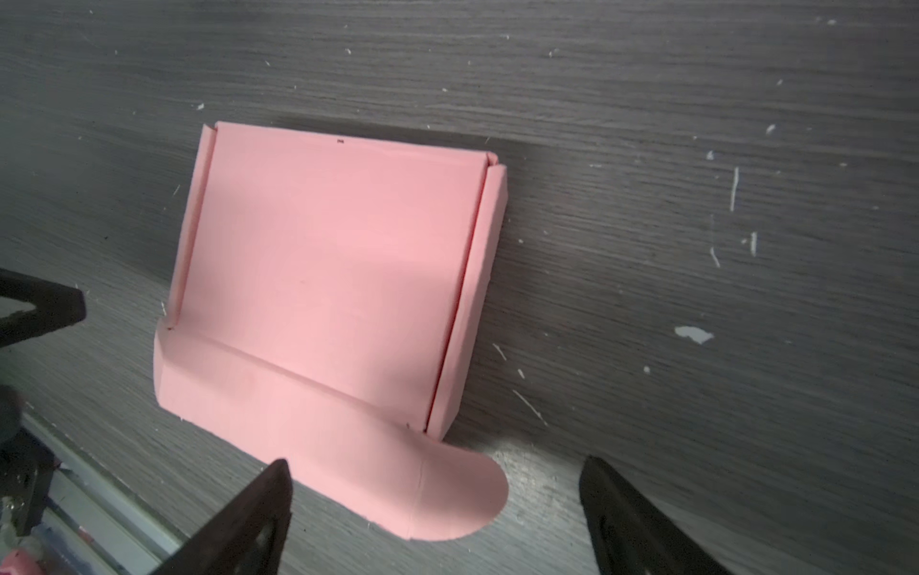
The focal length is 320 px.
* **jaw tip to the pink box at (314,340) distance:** 3.0 in
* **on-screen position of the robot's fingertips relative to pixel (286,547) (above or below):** above
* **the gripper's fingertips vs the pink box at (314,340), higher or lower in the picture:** lower
